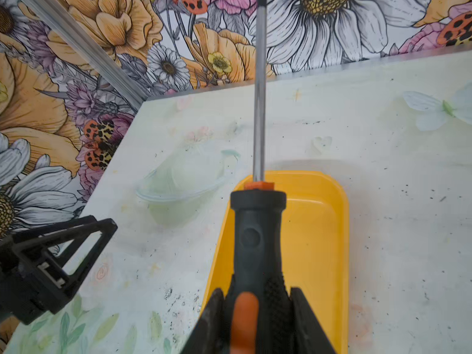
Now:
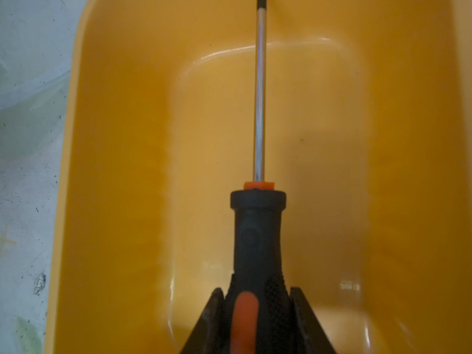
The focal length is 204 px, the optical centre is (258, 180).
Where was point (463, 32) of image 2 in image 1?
[344, 224]
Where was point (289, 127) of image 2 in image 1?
[302, 235]
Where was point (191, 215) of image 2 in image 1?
hidden
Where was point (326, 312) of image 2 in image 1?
hidden
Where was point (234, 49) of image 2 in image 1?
hidden
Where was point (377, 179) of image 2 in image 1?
[338, 266]
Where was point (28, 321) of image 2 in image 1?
[157, 313]
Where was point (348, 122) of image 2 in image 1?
[328, 237]
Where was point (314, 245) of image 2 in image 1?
[308, 294]
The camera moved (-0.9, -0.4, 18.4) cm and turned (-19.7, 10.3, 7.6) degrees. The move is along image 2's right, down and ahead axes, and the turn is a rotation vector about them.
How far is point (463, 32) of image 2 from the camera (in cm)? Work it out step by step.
Match in image 1: (344, 224)
Lens distortion: small, but non-square pixels can throw off triangulation
Depth ≈ 6.4 cm
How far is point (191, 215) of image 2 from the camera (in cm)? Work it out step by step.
Match in image 1: hidden, so can't triangulate
Depth ≈ 14.6 cm
